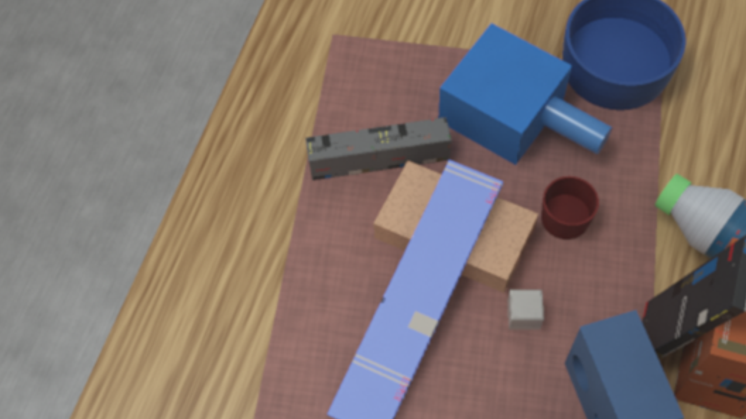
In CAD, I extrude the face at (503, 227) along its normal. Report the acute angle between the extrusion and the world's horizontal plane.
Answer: approx. 90 deg
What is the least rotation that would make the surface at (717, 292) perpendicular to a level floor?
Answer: approx. 14 deg
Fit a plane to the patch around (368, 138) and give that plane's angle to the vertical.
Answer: approx. 90 deg
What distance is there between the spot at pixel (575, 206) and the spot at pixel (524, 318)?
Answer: approx. 11.4cm
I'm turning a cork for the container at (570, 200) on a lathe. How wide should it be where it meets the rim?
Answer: approx. 4.0cm
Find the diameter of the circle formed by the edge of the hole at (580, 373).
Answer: approx. 2.8cm
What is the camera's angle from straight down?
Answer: approx. 28 deg
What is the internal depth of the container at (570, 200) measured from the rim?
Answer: approx. 2.4cm
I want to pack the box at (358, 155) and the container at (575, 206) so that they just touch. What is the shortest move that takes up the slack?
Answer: approx. 8.3cm
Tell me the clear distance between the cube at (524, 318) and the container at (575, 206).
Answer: approx. 5.5cm
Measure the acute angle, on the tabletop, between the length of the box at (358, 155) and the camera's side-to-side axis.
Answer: approx. 9 deg
